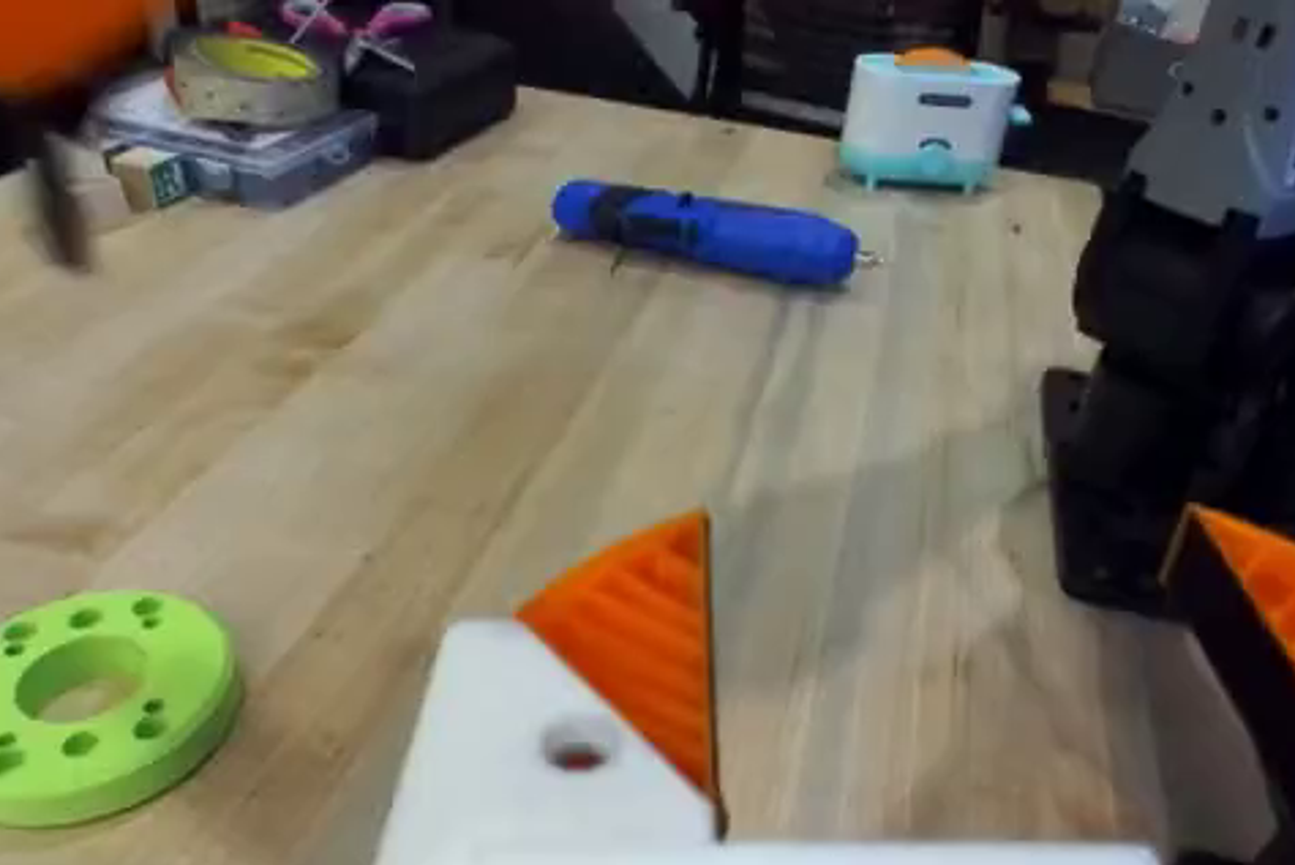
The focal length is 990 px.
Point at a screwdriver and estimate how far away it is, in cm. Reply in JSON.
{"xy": [707, 233], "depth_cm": 64.7}
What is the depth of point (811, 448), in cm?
50.6
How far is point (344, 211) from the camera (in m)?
0.684
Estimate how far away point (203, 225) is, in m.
0.642
